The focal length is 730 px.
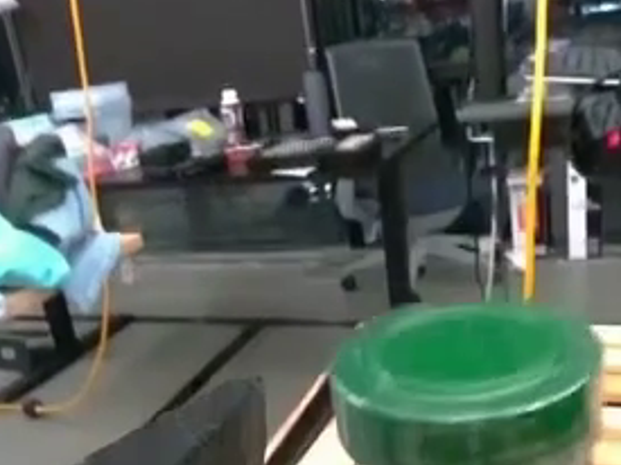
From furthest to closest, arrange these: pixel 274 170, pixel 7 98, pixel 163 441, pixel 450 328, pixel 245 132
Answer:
pixel 7 98 → pixel 245 132 → pixel 274 170 → pixel 450 328 → pixel 163 441

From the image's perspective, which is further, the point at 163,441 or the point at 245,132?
the point at 245,132

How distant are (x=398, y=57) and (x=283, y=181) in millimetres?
1343

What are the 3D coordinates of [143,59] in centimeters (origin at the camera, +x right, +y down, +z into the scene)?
(-74.0, -76.9, 342.6)

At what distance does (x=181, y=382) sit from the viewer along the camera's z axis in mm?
2525

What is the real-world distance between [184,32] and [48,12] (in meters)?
0.731

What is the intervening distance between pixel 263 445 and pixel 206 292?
10.562ft

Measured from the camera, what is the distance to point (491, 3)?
1.021 metres

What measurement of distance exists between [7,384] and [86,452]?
72.5cm

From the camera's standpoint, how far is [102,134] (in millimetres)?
2594

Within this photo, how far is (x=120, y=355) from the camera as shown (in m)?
2.833

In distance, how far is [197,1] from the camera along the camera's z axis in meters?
3.301

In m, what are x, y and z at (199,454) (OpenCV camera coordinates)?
(-0.012, 0.025, 0.082)

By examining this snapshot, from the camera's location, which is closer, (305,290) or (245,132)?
(245,132)

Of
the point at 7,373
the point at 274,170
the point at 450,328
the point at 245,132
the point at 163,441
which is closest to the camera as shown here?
the point at 163,441

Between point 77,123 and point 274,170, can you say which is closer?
point 274,170

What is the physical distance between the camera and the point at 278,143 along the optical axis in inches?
83.67

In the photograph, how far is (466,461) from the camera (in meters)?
0.094

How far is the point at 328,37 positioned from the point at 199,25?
22.13 inches

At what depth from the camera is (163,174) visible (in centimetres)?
210.4

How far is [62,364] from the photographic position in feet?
9.152

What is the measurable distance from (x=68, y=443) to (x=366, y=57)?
6.108 ft

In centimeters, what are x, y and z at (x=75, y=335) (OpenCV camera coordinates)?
(-90.9, 40.6, 292.5)
